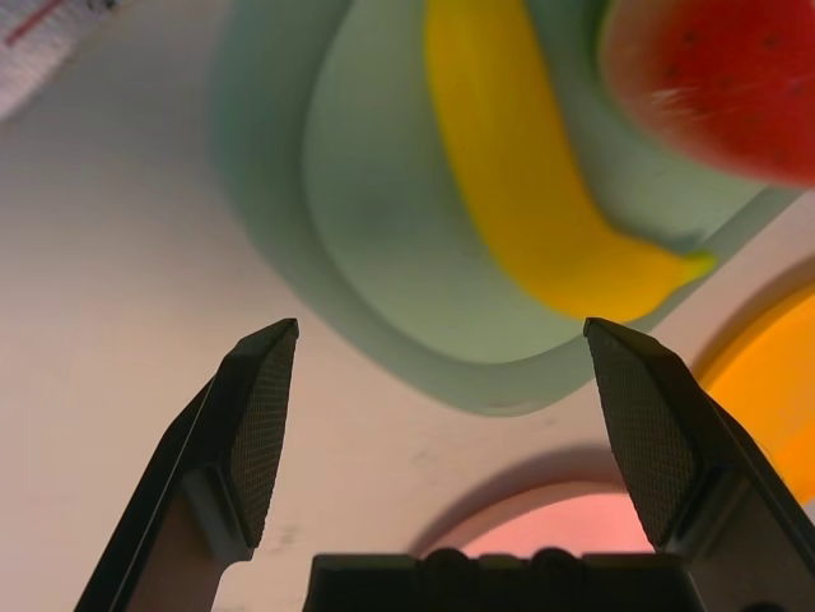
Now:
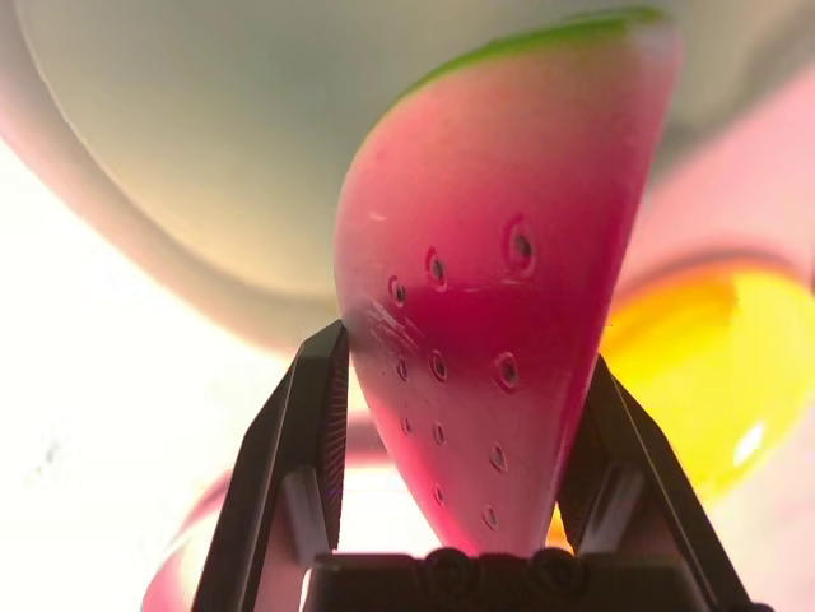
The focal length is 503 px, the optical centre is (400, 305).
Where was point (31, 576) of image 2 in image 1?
out of view
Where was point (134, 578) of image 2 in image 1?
out of view
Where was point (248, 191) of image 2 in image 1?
[438, 296]
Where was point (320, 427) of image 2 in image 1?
on the gripper
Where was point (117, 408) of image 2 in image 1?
[316, 504]
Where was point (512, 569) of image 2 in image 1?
on the gripper
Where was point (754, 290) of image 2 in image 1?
out of view
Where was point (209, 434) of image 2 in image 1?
[392, 514]
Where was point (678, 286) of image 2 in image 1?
[794, 320]
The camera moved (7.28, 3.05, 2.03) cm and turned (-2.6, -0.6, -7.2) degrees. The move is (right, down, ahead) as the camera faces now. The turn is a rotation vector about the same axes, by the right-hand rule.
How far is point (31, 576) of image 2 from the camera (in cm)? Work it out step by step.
Match in image 1: out of view, so can't triangulate
Estimated depth: about 24.0 cm
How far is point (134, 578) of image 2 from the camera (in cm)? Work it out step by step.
Match in image 1: out of view, so can't triangulate
Estimated depth: about 25.4 cm
